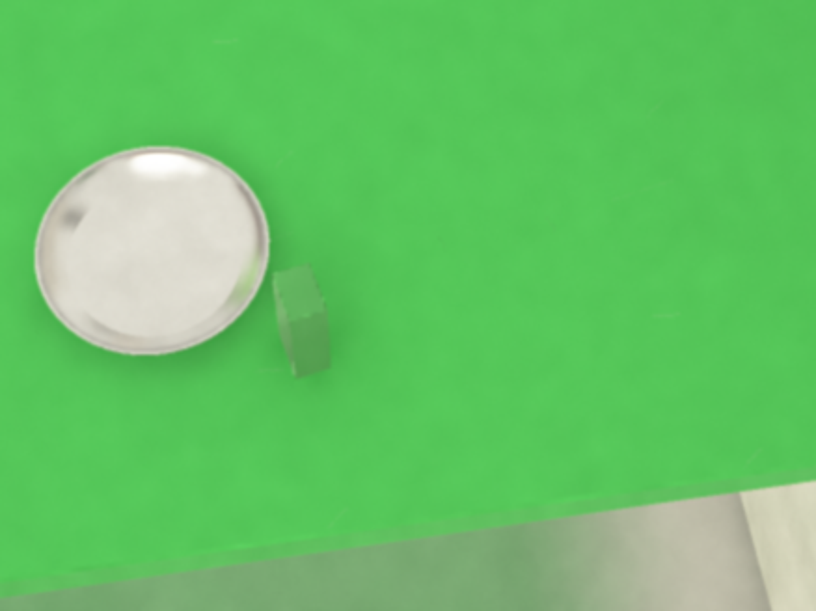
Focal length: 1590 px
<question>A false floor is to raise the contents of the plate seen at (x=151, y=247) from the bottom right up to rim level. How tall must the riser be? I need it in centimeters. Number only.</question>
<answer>1.2</answer>
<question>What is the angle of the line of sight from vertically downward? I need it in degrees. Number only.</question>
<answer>26</answer>
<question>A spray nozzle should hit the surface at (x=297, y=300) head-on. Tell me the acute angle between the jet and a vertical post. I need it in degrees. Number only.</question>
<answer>0</answer>
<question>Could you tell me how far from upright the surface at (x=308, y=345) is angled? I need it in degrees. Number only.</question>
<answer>0</answer>
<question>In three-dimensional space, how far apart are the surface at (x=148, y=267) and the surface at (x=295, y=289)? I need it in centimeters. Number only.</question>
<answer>12.4</answer>
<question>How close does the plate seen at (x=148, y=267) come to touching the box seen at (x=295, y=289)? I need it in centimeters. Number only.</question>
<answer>2.0</answer>
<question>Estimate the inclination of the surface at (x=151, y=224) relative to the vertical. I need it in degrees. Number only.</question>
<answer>90</answer>
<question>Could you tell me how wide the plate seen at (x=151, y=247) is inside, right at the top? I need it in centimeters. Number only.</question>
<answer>12.9</answer>
